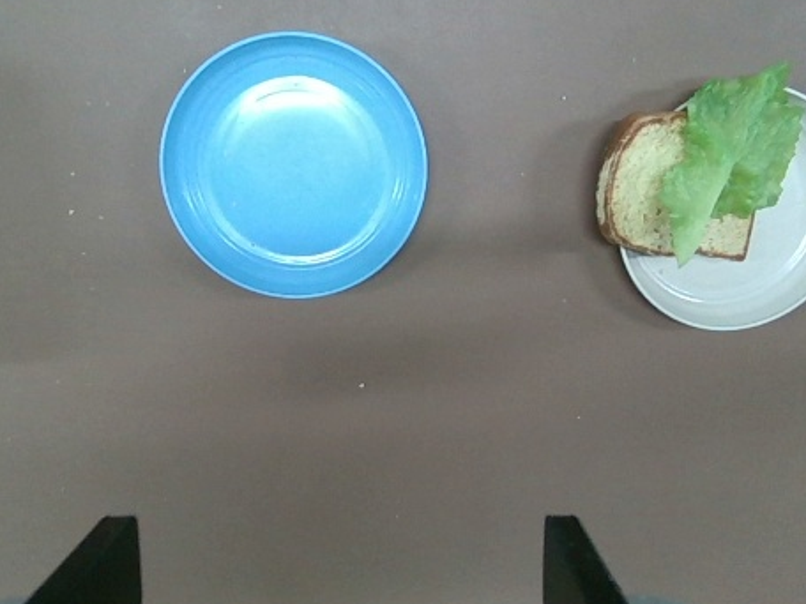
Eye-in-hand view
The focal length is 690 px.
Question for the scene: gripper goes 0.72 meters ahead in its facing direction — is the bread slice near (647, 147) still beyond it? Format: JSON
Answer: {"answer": false}
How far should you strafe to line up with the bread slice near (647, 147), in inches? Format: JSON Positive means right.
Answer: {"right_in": 7.8}
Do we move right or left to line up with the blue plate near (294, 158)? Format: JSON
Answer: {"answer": "left"}
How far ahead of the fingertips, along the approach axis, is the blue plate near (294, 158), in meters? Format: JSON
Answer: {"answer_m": 0.375}
